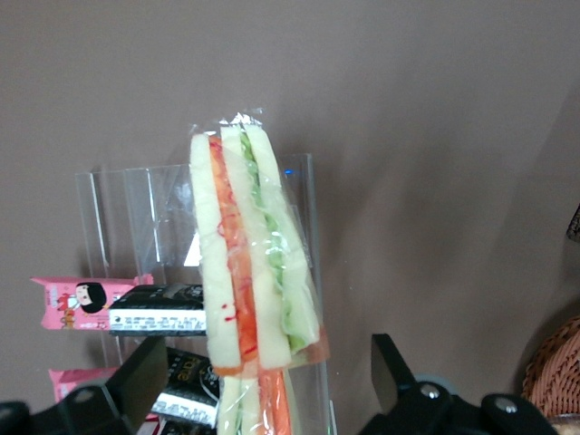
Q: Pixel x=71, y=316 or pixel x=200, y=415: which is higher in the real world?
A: pixel x=200, y=415
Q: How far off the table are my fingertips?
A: 0.241 meters
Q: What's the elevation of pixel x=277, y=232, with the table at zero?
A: 0.213 meters
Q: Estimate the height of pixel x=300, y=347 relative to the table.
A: 0.253 meters
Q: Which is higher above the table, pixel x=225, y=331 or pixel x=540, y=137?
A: pixel x=225, y=331
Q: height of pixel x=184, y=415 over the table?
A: 0.142 meters
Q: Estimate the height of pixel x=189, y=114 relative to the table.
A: 0.000 meters
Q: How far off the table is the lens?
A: 0.386 meters
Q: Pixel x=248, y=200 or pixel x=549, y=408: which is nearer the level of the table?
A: pixel x=549, y=408
